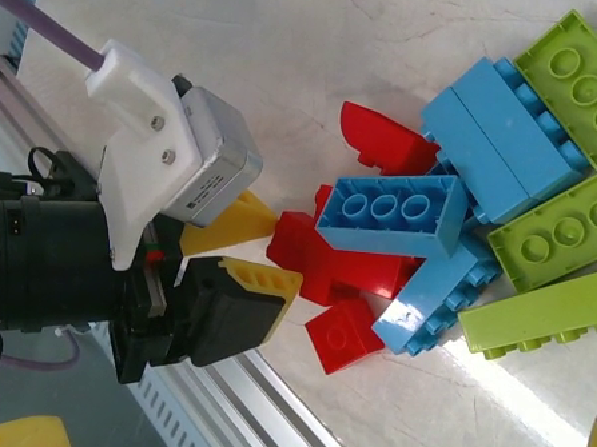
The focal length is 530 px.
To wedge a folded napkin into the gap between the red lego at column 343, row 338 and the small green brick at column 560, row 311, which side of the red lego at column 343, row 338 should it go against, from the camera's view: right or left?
right
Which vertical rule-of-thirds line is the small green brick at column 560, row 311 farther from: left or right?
left
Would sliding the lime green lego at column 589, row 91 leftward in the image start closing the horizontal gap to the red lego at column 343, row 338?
yes
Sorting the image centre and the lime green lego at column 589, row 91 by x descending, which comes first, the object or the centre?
the object
